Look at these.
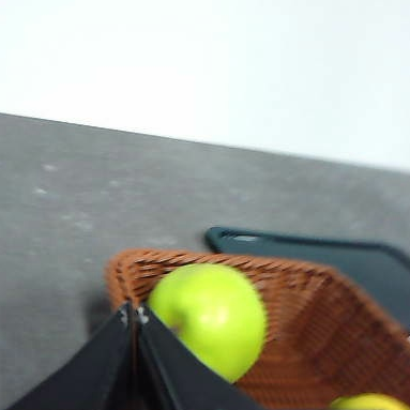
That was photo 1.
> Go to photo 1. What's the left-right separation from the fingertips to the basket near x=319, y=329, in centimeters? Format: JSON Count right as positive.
{"right_cm": 13.9}
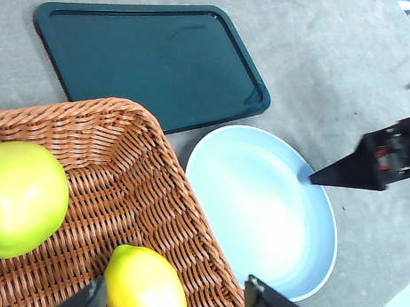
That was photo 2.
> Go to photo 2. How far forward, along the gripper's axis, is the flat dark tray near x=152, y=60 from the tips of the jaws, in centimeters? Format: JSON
{"answer_cm": 38.2}
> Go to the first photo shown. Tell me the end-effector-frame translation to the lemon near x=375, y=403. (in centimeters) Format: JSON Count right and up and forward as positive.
{"right_cm": 12.6, "up_cm": -10.8, "forward_cm": 9.2}
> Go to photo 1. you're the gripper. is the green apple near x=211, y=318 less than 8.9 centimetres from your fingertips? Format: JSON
{"answer": false}
